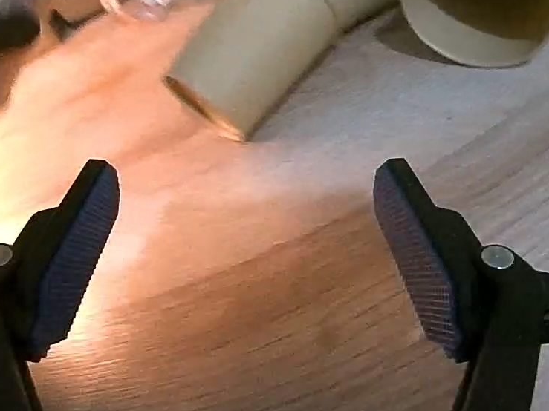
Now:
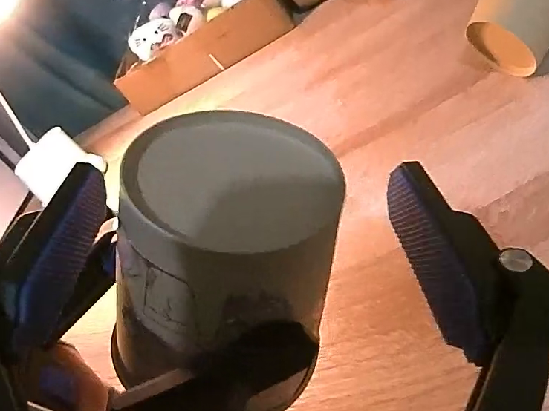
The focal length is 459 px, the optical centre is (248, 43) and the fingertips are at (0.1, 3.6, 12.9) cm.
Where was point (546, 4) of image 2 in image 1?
[260, 56]
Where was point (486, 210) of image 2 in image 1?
[152, 301]
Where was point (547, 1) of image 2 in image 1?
[262, 53]
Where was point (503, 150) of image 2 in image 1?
[186, 231]
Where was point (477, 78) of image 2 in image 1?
[191, 132]
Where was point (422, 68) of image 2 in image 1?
[145, 110]
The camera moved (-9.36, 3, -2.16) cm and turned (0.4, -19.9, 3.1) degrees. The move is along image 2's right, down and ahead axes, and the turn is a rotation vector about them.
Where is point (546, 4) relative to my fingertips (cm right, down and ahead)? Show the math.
Same point in image 1: (260, 56)
Lens distortion: too large to triangulate
Depth ≈ 22.4 cm
Right of the camera ≈ 17.3 cm
Down from the camera ≈ -2.3 cm
From the fingertips = (right, down, depth) - fingertips = (17.3, -2.3, 22.4) - (0.1, 3.6, 12.9) = (17.2, -5.9, 9.5) cm
Between the fingers? no
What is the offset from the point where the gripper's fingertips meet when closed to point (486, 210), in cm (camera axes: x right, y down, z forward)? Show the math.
Same point in image 1: (152, 301)
Lens distortion: too large to triangulate
Depth ≈ 19.6 cm
Right of the camera ≈ 12.0 cm
Down from the camera ≈ 8.3 cm
From the fingertips = (right, down, depth) - fingertips = (12.0, 8.3, 19.6) - (0.1, 3.6, 12.9) = (11.9, 4.7, 6.7) cm
Between the fingers? no
